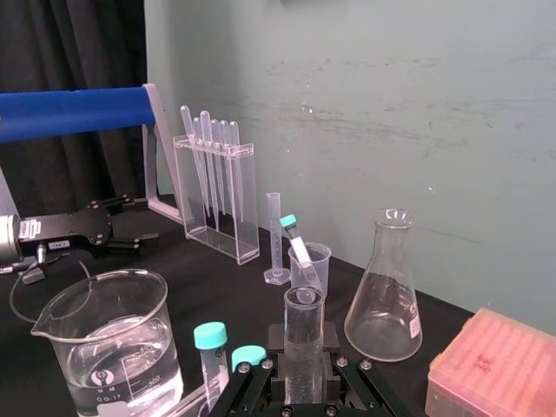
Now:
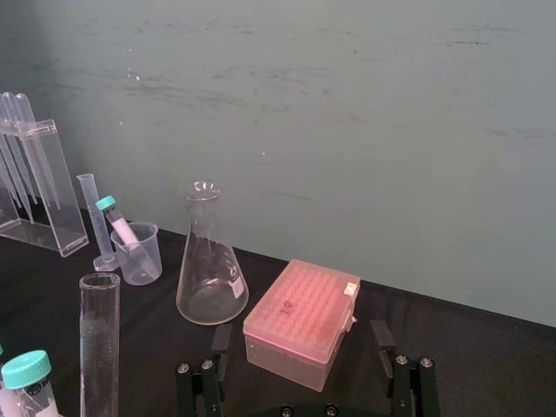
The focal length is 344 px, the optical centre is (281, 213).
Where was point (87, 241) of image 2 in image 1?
[258, 254]
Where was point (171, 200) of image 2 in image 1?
[323, 226]
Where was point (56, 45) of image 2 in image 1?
[246, 84]
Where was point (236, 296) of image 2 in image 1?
[412, 336]
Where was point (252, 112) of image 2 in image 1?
[423, 145]
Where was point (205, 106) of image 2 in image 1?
[373, 138]
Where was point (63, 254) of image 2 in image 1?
[239, 262]
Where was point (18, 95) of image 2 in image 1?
[231, 123]
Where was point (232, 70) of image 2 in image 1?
[407, 103]
